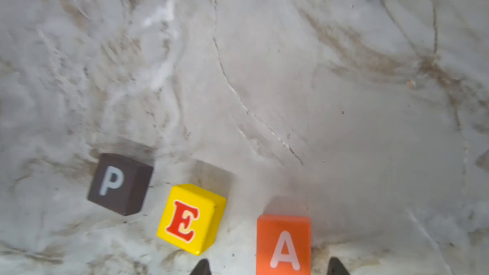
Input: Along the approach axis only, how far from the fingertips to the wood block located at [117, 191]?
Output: About 5.3 cm, forward only.
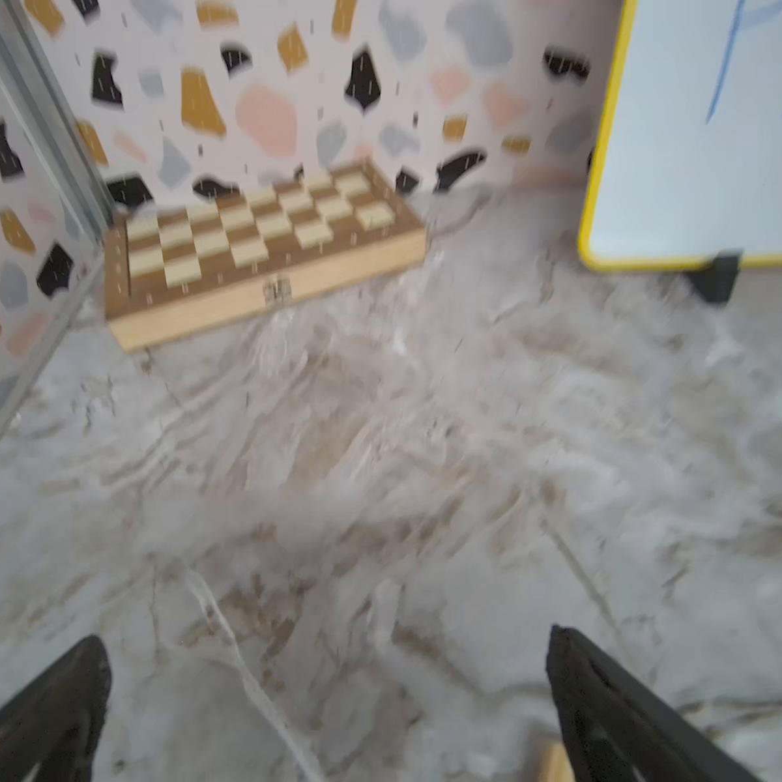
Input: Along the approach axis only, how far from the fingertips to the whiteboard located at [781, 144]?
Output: About 23.5 cm, forward only.
